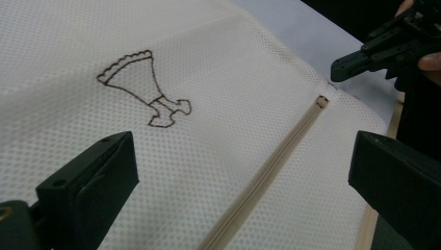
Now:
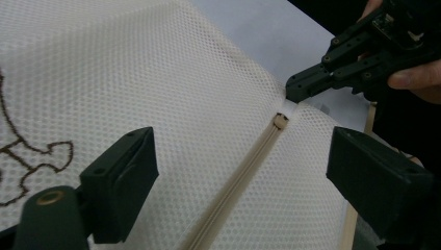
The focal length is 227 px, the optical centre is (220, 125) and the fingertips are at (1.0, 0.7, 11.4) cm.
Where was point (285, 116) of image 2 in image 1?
[326, 98]
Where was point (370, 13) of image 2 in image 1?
[403, 12]
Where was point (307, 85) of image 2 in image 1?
[349, 67]
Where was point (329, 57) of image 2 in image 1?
[367, 46]
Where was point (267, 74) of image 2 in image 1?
[311, 67]
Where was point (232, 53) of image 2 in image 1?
[283, 52]
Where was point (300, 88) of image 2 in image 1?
[343, 68]
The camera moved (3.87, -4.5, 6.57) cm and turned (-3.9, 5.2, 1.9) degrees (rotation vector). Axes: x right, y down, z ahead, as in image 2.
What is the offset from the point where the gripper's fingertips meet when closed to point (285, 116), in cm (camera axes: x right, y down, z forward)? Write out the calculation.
Same point in image 1: (326, 98)
Lens distortion: small
With the camera's turn undone = (326, 98) rotated by (3.9, -5.2, -1.9) degrees = (302, 80)
Parallax in y = 80 - 116 = -36 px
Pixels from centre = 80 - 125 = -45 px
Depth = (focal length × move down - pixels from centre × move ahead) / parallax = (227 × (-4.5) - (-45) × 6.57) / (-36) = (-1021.5 - (-295.65)) / (-36) = -725.85 / (-36) = 20.2 cm
Right of the camera = (x - centre x) × depth / focal length = (285 - 220) × 20.2 / 227 = 5.8 cm
Down from the camera = (y - centre y) × depth / focal length = (116 - 125) × 20.2 / 227 = -0.8 cm
From the fingertips = (right, down, depth) - fingertips = (5.8, -0.8, 20.2) - (1.0, 0.7, 11.4) = (4.8, -1.5, 8.8) cm
Between the fingers? no
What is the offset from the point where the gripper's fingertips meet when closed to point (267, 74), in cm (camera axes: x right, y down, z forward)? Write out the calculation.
Same point in image 1: (311, 67)
Lens distortion: small
With the camera's turn undone = (311, 67) rotated by (3.9, -5.2, -1.9) degrees = (287, 50)
Parallax in y = 50 - 74 = -24 px
Pixels from centre = 50 - 125 = -75 px
Depth = (focal length × move down - pixels from centre × move ahead) / parallax = (227 × (-4.5) - (-75) × 6.57) / (-24) = (-1021.5 - (-492.75)) / (-24) = -528.75 / (-24) = 22.0 cm
Right of the camera = (x - centre x) × depth / focal length = (267 - 220) × 22.0 / 227 = 4.6 cm
Down from the camera = (y - centre y) × depth / focal length = (74 - 125) × 22.0 / 227 = -4.9 cm
From the fingertips = (right, down, depth) - fingertips = (4.6, -4.9, 22.0) - (1.0, 0.7, 11.4) = (3.6, -5.6, 10.6) cm
Between the fingers? no
